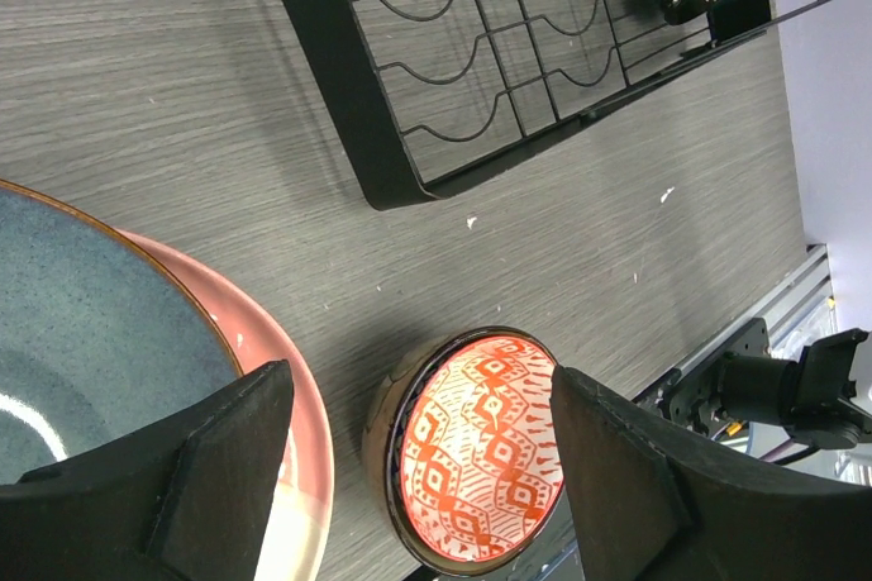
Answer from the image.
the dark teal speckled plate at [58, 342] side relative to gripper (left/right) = left
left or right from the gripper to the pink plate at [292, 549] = left
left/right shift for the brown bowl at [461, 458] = right by 2 cm
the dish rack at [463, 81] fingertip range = 24 cm
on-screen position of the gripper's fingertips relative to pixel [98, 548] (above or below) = above
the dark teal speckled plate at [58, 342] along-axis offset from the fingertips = 2 cm
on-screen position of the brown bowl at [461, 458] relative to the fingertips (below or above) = below
